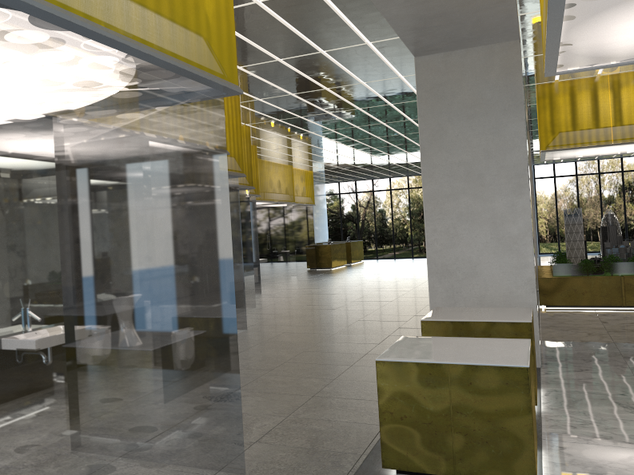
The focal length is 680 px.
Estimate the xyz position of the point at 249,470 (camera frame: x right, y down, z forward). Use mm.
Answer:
(-698, 2392, 7091)

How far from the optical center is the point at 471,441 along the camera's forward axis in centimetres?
681

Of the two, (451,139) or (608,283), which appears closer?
(451,139)

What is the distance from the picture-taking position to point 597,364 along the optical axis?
12781 mm

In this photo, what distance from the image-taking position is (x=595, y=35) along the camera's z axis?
295 inches

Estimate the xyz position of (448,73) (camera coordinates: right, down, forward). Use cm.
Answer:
(215, -283, 1275)

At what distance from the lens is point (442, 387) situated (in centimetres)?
686

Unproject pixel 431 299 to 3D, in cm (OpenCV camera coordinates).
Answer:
(188, 108, 1292)

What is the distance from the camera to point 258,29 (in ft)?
38.8

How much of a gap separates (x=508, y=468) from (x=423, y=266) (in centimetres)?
3586

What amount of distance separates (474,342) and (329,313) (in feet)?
41.7

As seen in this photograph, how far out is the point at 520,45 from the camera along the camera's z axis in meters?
12.5

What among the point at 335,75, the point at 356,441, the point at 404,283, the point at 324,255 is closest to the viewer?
the point at 356,441

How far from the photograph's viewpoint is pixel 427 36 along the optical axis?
11526mm

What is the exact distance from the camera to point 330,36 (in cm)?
1280

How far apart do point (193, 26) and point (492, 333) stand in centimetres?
577

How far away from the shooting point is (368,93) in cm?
1881

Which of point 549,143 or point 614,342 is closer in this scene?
point 614,342

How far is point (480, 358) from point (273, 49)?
8.14 m

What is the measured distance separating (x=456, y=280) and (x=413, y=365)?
607 cm

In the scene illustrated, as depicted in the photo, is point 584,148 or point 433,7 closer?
point 433,7

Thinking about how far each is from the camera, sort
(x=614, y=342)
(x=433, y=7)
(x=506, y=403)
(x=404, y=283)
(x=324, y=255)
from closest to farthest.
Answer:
(x=506, y=403)
(x=433, y=7)
(x=614, y=342)
(x=404, y=283)
(x=324, y=255)

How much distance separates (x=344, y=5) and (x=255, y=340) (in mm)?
7669
